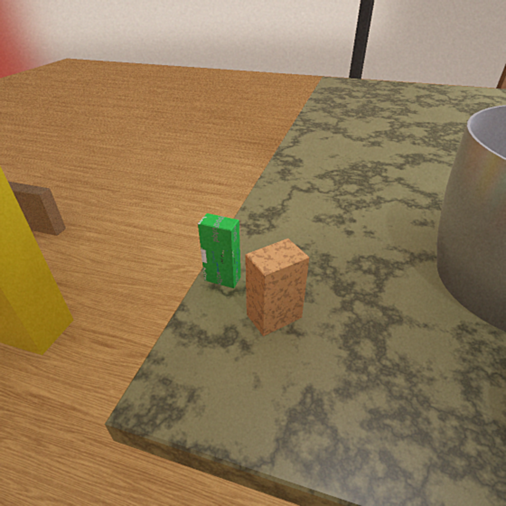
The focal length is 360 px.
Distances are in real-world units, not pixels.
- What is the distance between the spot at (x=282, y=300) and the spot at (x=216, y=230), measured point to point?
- 83 millimeters
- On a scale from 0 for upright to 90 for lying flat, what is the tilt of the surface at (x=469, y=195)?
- 2 deg
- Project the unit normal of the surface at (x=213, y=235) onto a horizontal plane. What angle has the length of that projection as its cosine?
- 0 deg
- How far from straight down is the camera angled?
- 51 deg
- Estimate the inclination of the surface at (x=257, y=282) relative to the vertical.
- 0 deg
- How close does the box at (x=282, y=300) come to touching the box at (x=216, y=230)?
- 35 millimeters
